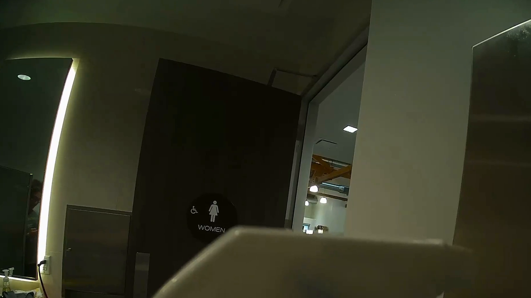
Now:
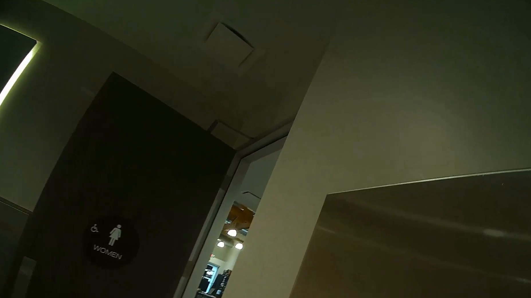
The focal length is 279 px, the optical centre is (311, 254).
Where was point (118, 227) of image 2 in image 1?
[214, 203]
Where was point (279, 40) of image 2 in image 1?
out of view
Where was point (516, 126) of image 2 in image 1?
out of view
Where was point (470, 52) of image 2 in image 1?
out of view
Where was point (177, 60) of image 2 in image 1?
[216, 25]
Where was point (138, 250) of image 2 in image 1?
[238, 221]
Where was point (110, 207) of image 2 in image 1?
[201, 187]
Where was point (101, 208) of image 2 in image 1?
[194, 190]
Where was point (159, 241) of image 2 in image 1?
[254, 207]
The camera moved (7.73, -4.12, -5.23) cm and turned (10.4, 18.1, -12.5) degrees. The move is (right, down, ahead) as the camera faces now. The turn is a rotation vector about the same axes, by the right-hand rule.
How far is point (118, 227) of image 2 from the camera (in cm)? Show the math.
Match in image 1: (214, 203)
Lens distortion: too large to triangulate
Estimated depth ≈ 147.7 cm
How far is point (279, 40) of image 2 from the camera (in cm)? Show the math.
Match in image 1: out of view, so can't triangulate
Estimated depth ≈ 128.8 cm
